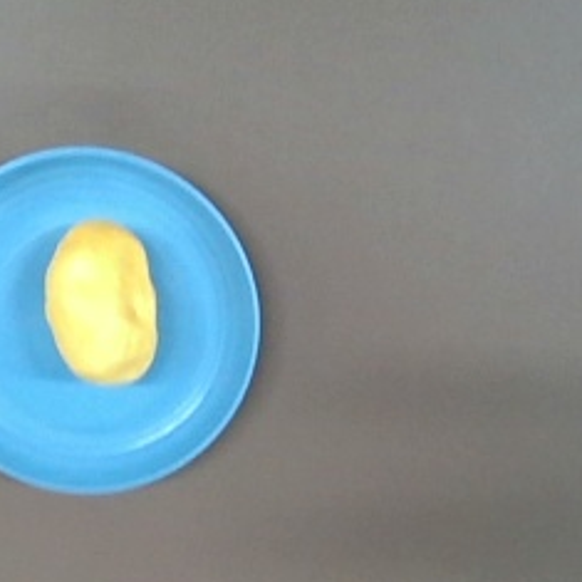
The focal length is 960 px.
Q: Measuring sideways from the potato at [100, 300], which edge of the frame, left or right, could a ruler reach only in the longest distance?
A: Right
Q: To tow the potato at [100, 300] toward the nearer side edge of the picture, do you pull it left?
A: Yes
